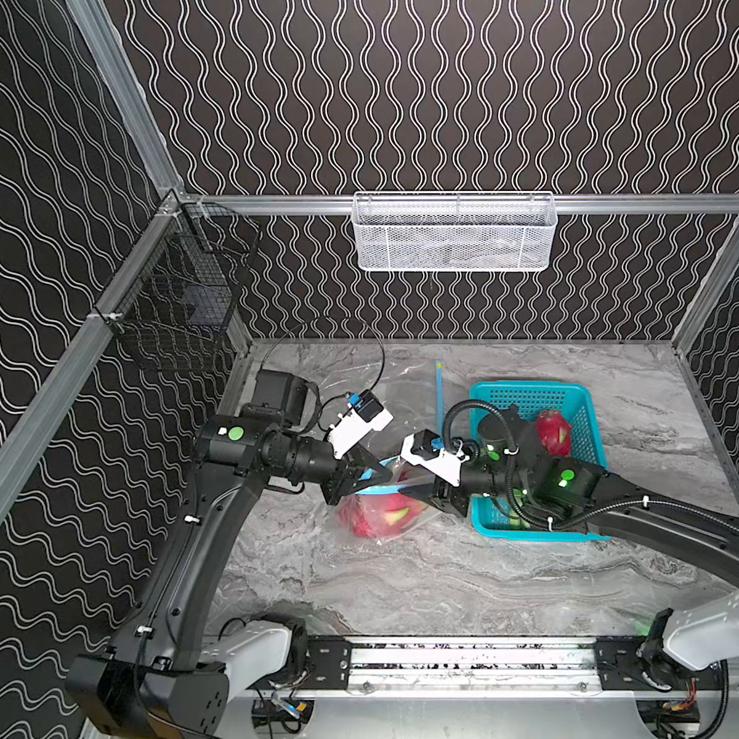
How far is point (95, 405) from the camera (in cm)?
73.6
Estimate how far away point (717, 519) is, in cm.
46.8
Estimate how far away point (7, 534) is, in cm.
58.2
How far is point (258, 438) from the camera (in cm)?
48.1
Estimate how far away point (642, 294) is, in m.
1.153
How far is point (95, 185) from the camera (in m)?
0.737
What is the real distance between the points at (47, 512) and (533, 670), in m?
0.776
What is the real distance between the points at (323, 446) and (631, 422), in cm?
76.5
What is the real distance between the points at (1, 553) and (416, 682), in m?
0.601
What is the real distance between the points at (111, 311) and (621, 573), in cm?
98.1
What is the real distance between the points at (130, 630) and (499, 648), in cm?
58.8
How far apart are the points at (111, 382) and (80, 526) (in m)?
0.234
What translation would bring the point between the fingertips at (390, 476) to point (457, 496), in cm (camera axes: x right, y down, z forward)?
9.8, 2.1, -3.6
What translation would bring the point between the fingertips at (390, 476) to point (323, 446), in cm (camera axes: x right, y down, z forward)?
-8.0, -5.3, -7.4
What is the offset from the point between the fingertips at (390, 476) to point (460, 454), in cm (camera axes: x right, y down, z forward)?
10.0, -4.4, -8.0
